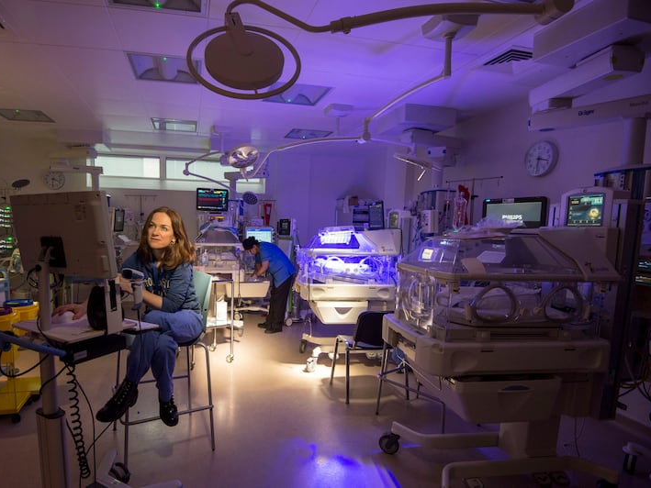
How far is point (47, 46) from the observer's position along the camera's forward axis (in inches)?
121

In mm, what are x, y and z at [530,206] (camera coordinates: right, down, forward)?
(2185, -398, 4101)

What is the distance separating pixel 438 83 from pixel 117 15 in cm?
287

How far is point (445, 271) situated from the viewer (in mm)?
1915

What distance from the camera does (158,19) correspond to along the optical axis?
2.69 metres

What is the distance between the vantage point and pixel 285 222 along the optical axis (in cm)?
636

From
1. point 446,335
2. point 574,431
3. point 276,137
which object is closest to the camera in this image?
point 446,335

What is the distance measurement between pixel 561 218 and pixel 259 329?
380cm

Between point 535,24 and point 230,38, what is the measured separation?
2.39 metres

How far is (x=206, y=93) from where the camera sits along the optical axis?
423 cm

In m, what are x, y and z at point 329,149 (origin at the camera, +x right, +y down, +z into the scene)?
(0.07, -1.91, 7.59)

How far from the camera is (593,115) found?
2.65m

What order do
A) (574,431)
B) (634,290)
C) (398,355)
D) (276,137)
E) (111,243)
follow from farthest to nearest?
(276,137) > (398,355) > (574,431) > (634,290) > (111,243)

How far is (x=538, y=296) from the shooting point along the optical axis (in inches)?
88.4

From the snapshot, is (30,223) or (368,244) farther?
(368,244)

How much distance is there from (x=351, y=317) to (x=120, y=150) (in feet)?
19.7

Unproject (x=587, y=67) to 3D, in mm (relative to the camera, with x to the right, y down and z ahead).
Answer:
(1728, -1169, 2549)

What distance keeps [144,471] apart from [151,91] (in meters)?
3.81

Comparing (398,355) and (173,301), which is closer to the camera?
(173,301)

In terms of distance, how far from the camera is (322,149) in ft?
25.2

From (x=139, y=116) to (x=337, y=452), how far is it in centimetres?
509

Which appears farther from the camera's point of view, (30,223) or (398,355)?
(398,355)

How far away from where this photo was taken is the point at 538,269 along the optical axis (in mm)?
2167
